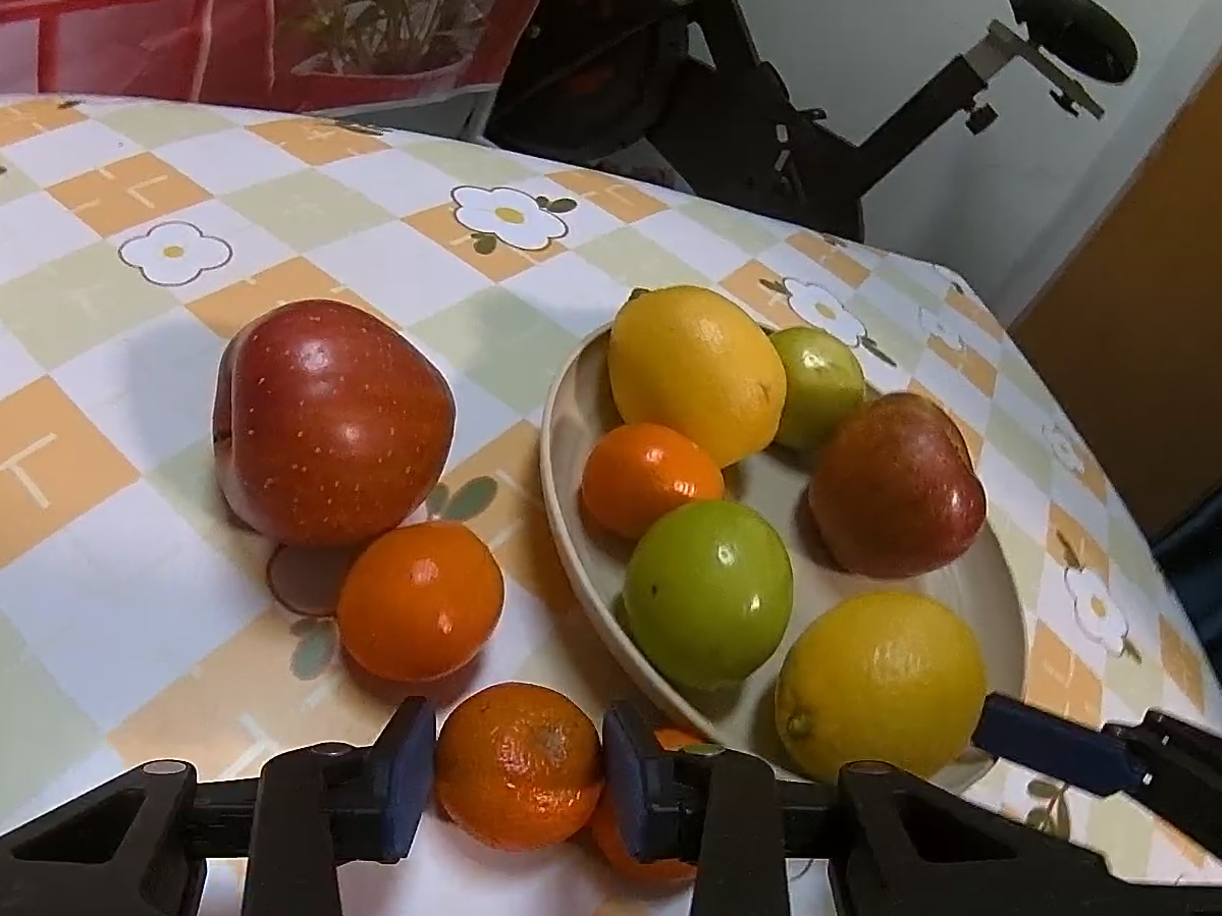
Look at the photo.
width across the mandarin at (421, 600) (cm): 4.3
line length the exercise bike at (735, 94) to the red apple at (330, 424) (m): 1.164
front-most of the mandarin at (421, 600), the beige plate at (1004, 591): mandarin
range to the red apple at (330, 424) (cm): 15.8
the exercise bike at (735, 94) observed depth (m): 1.021
